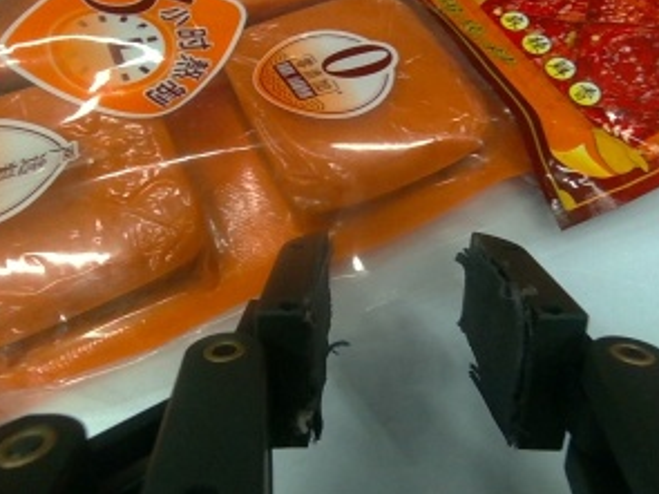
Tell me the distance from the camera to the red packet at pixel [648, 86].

Its depth is about 135 mm.

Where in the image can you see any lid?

I can't spot any lid.

